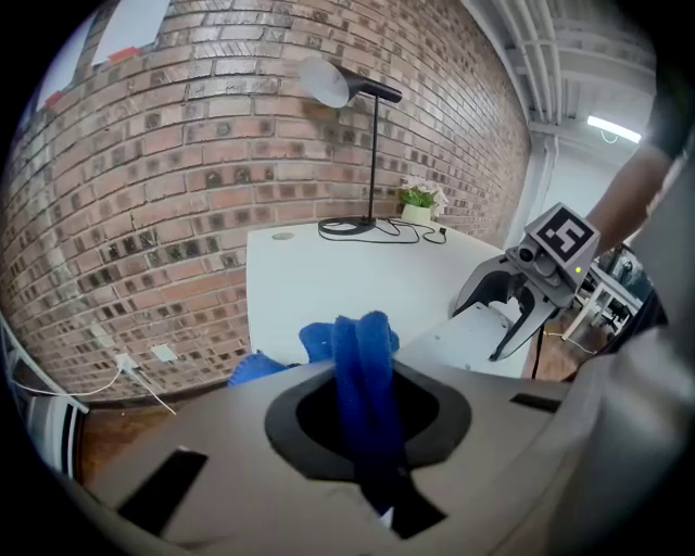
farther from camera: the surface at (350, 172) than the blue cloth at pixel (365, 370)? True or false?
true
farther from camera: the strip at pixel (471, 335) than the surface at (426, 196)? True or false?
false
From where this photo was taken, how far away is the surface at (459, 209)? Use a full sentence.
Relative to the camera, the surface at (459, 209) sits at a depth of 102.8 cm.
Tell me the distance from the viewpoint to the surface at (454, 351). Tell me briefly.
The surface at (454, 351) is at a depth of 13.6 cm.
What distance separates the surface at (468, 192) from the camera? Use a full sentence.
From the lens, the surface at (468, 192) is about 100.4 cm away.
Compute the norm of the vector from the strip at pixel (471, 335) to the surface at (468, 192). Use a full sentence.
The surface at (468, 192) lies at a distance from the strip at pixel (471, 335) of about 125.7 cm.
